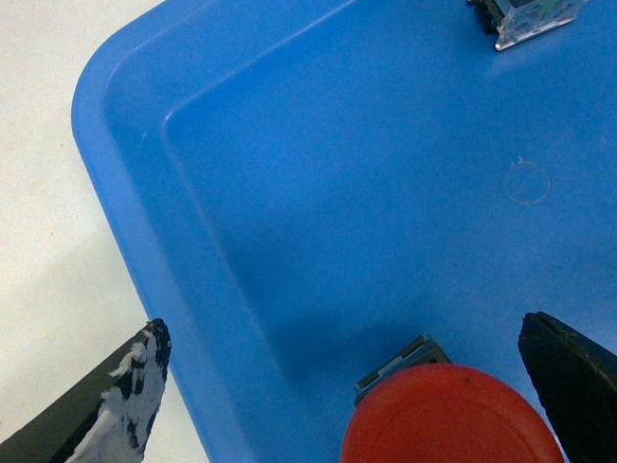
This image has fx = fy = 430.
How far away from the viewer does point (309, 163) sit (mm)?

About 165 mm

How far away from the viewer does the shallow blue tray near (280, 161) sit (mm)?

About 167 mm

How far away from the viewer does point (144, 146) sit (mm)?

About 174 mm

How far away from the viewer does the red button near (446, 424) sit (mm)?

About 67 mm

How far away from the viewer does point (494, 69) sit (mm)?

About 159 mm

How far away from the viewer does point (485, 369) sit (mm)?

About 135 mm

